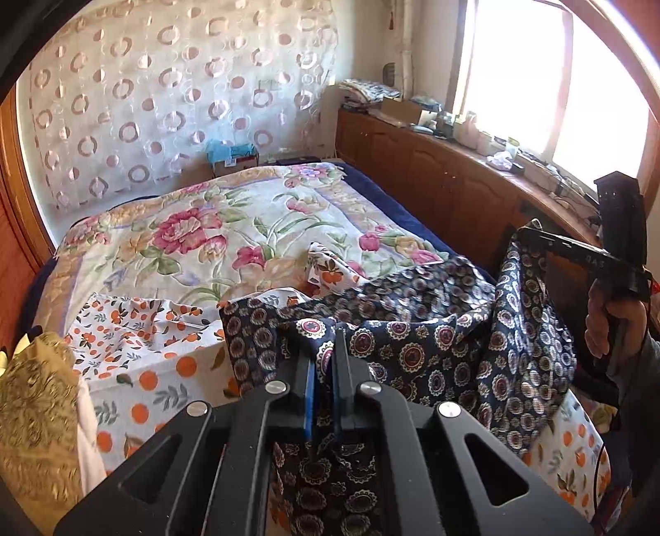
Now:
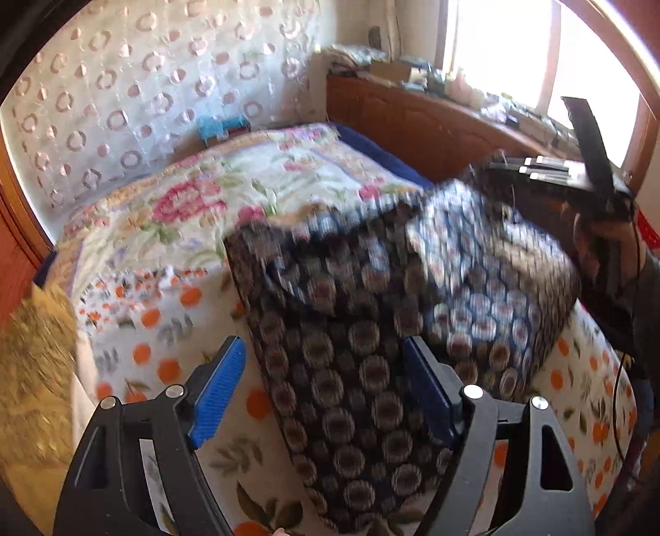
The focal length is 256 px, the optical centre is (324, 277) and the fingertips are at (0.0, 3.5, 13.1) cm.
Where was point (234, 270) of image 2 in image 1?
[229, 346]
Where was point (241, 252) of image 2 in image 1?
[237, 329]
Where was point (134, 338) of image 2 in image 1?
[132, 396]
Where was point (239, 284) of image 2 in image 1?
[234, 360]
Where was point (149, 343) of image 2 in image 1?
[147, 405]
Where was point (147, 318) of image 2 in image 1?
[145, 380]
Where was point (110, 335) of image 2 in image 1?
[109, 386]
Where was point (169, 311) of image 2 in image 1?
[166, 377]
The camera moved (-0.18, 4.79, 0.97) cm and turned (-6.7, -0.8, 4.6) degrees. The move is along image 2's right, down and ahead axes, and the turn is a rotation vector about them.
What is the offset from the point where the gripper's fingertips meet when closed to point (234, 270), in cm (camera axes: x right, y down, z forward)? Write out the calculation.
Same point in image 1: (229, 346)
Lens distortion: too large to triangulate
Estimated depth ≈ 18.6 cm
Right of the camera ≈ -6.8 cm
Down from the camera ≈ -0.5 cm
From the fingertips = (right, down, depth) - fingertips = (-6.8, -0.5, 18.6) - (0.0, 3.5, 13.1) = (-6.8, -4.0, 5.5) cm
Between the fingers? no
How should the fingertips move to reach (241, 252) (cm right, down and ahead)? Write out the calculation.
Same point in image 1: (237, 329)
Lens distortion: too large to triangulate
Estimated depth ≈ 18.1 cm
Right of the camera ≈ -6.1 cm
Down from the camera ≈ -1.8 cm
From the fingertips = (right, down, depth) - fingertips = (-6.1, -1.8, 18.1) - (0.0, 3.5, 13.1) = (-6.1, -5.3, 5.0) cm
Between the fingers? no
